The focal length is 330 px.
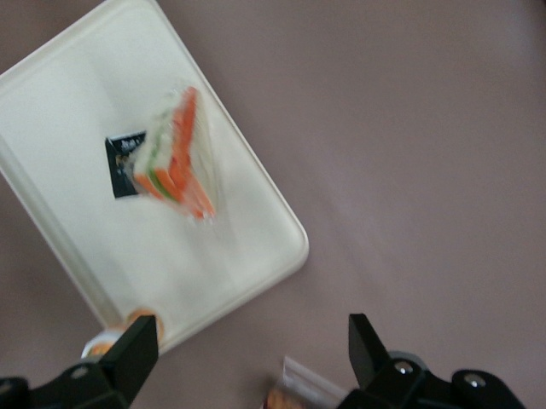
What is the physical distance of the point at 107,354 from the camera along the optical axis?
109mm

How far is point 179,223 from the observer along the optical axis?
1.299 feet

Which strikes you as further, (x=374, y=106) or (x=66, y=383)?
(x=374, y=106)

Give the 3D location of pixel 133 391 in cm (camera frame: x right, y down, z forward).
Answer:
(-5.2, 6.8, 11.8)

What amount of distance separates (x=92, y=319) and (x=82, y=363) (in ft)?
1.176

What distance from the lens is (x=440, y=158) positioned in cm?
38.5

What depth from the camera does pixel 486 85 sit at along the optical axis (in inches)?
14.97

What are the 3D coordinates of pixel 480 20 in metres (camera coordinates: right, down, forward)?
(0.237, -0.215, 0.378)

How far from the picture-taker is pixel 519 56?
0.378 m

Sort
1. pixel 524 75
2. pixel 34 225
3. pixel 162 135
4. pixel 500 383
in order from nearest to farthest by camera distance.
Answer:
pixel 500 383, pixel 162 135, pixel 524 75, pixel 34 225

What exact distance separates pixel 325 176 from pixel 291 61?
0.142 metres

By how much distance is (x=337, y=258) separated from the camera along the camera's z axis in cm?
39.4

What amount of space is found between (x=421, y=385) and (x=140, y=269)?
1.228ft

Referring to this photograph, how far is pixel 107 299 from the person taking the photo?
0.402m

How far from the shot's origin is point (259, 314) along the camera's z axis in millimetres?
399

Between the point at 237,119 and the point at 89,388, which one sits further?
the point at 237,119

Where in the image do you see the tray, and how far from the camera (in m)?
(76, 110), 0.396 m

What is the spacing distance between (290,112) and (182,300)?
26.0cm
